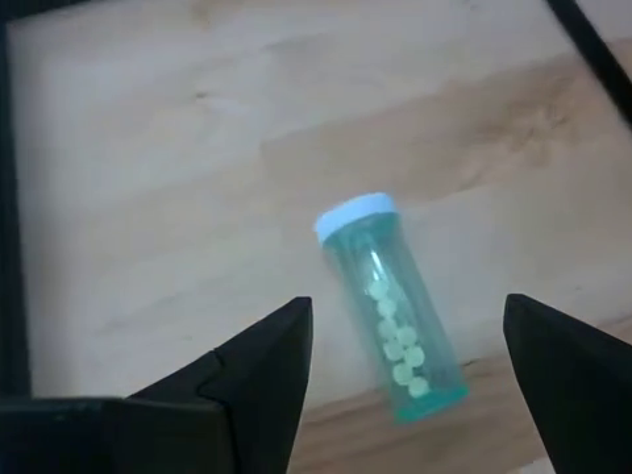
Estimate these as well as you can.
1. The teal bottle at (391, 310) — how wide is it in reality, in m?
The teal bottle at (391, 310): about 0.023 m.
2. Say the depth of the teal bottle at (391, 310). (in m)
The camera is 0.134 m from the teal bottle at (391, 310).
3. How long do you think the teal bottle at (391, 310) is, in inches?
2.7 in.
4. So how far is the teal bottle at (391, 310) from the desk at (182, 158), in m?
About 0.095 m, straight-line.
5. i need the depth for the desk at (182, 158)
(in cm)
I'd say 15.7 cm.
